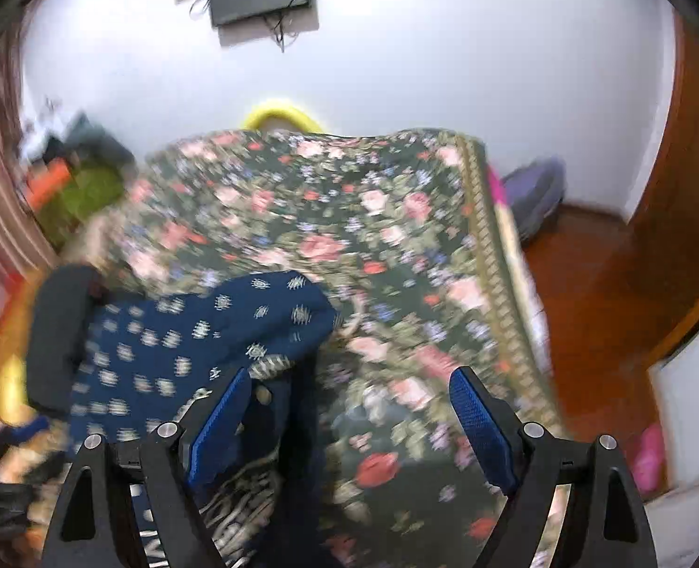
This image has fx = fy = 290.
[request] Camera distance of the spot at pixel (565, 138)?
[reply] Around 100.9cm
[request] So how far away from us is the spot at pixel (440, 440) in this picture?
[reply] Around 17.9cm
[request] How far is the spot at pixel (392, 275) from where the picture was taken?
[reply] Around 39.7cm
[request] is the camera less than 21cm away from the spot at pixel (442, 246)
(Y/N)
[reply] N
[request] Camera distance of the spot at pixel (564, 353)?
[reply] Around 80.6cm
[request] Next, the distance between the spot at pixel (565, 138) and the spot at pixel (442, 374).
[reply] Around 150.1cm
